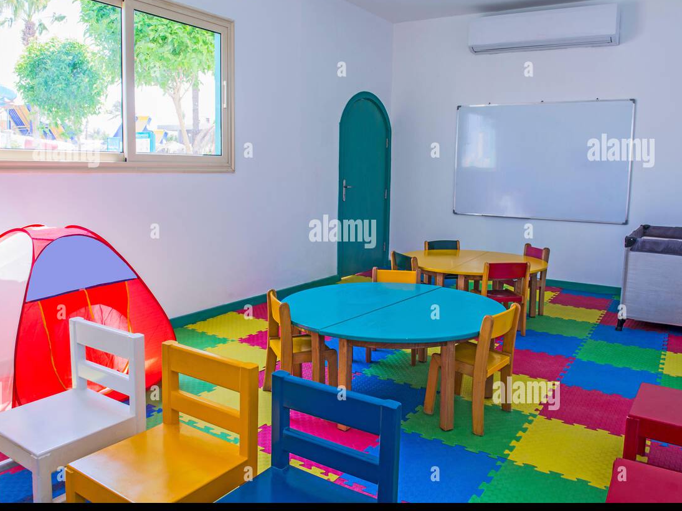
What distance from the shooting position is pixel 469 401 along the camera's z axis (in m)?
3.58

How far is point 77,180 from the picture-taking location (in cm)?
417

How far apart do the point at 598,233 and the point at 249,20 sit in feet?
14.2

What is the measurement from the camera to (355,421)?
1.62 meters

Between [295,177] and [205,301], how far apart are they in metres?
1.72

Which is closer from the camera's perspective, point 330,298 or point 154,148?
point 330,298

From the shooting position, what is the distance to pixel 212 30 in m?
5.14

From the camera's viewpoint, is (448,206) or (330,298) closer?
(330,298)

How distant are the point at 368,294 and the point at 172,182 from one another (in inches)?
80.6

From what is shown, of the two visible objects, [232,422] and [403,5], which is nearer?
[232,422]

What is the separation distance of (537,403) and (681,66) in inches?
176

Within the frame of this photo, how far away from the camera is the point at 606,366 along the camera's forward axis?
14.1ft

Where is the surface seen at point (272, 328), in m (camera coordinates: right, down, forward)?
(-0.40, 0.43, 3.57)

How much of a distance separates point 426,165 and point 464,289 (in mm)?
3393

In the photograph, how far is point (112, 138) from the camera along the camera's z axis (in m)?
4.48

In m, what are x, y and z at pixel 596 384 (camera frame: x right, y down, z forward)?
(1.65, 0.84, 3.92)

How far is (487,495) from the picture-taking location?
2.56m

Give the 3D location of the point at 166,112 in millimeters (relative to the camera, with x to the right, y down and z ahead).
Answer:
(-1397, -1147, 4888)

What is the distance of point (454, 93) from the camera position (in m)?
7.49

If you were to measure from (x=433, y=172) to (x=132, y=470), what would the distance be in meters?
6.41

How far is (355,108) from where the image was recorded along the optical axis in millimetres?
7190
